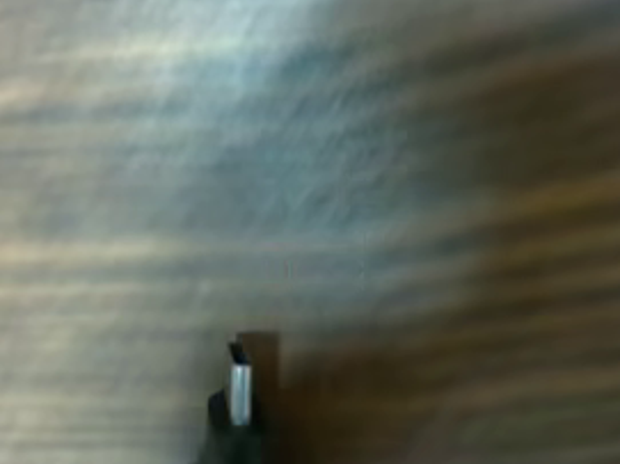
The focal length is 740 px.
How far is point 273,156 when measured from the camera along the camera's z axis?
8.2cm

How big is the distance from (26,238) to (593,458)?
0.072m

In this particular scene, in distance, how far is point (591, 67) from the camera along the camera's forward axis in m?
0.074

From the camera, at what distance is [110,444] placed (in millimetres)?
96

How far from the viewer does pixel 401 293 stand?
0.083 m

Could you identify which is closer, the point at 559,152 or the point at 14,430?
the point at 559,152

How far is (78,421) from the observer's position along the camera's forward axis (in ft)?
0.314

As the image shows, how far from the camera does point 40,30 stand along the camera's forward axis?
8.4 cm

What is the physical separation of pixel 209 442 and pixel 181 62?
0.153 feet

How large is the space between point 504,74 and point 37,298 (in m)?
0.061

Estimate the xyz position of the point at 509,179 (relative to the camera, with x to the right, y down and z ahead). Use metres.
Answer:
(0.020, -0.005, 0.078)

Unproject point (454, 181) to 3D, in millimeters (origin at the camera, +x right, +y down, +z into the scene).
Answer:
(15, -5, 79)

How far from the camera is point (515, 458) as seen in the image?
0.280 feet

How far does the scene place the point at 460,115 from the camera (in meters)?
0.077

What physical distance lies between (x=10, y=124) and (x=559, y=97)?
0.201ft

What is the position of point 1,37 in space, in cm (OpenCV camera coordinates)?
(-3.6, -2.2, 8.5)

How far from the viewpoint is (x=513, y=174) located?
0.255ft

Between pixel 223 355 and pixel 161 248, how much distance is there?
0.59 inches

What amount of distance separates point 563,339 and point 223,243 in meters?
0.039
